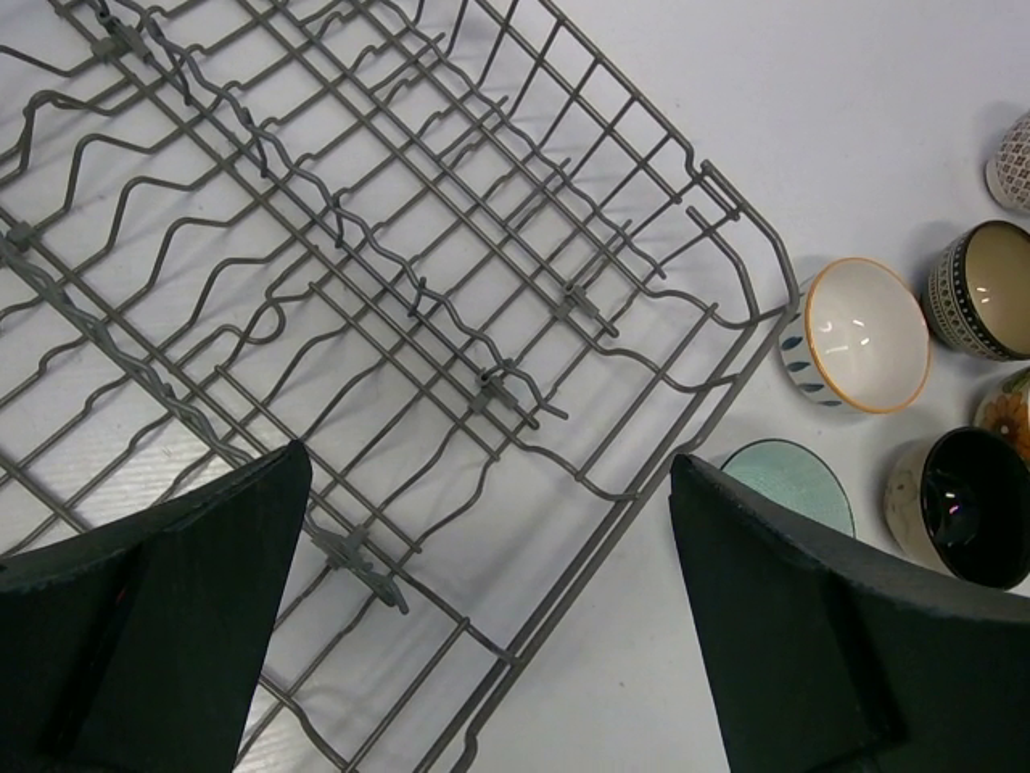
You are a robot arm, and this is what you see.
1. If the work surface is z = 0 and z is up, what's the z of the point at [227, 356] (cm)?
0.0
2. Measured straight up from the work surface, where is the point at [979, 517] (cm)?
3.2
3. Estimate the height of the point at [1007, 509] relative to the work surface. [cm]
4.7
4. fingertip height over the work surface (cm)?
22.9
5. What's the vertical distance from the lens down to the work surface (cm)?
37.3
